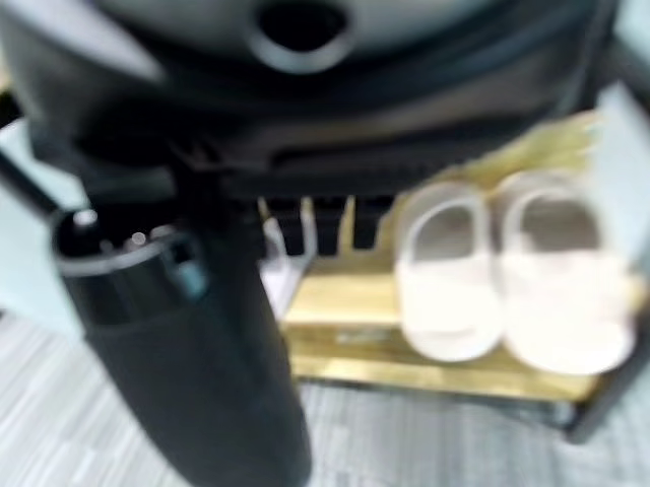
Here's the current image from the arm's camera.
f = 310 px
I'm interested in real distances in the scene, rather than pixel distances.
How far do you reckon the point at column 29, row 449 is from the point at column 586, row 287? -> Approximately 46.5 inches.
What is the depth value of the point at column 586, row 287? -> Estimated at 10.7 inches.
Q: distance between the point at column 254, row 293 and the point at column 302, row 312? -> 13.4 inches or so.
